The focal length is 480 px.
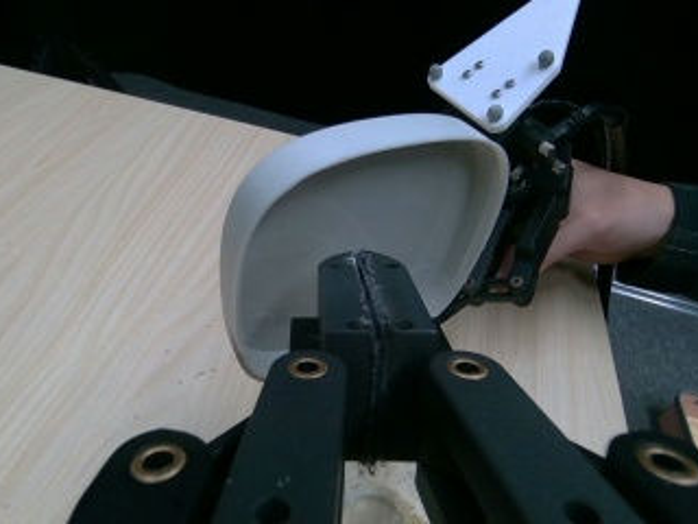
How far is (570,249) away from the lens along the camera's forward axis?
269 mm

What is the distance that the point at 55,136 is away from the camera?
1.240 ft

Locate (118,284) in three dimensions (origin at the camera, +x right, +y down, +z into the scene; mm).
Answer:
(-142, 14, 282)

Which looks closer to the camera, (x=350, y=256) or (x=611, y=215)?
(x=350, y=256)

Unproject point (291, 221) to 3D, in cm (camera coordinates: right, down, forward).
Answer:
(-1.1, -0.8, 9.1)

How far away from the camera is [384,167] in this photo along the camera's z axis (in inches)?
3.90

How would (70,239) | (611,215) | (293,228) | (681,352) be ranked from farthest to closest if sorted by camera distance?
(681,352) > (70,239) > (611,215) > (293,228)

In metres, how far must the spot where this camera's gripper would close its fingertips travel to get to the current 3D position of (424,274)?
0.039

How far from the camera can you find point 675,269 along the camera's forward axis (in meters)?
0.295

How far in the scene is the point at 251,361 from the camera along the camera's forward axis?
0.107 m

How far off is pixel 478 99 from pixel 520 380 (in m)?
0.164

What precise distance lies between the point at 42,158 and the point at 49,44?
1226mm

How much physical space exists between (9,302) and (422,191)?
0.262 m

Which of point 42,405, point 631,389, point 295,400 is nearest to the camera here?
point 295,400

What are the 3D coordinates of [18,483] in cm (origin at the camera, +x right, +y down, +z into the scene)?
(-14.5, 9.7, 19.7)

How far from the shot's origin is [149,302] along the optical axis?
0.906 feet

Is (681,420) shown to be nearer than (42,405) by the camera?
No

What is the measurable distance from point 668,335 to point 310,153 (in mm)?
1420

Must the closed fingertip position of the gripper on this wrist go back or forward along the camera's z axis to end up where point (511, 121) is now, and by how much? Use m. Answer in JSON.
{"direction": "forward", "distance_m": 0.092}

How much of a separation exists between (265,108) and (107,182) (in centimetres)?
117.6

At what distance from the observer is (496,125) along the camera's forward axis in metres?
0.205

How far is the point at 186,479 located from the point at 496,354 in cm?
26.5

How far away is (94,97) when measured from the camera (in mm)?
430

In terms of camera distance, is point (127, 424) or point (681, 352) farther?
point (681, 352)

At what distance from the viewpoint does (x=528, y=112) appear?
0.233 m

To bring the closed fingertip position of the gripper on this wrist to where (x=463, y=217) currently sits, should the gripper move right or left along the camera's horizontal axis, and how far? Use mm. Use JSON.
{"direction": "right", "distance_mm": 30}

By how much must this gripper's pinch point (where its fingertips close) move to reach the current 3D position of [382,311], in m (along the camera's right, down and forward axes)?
(0.004, 0.001, -0.028)
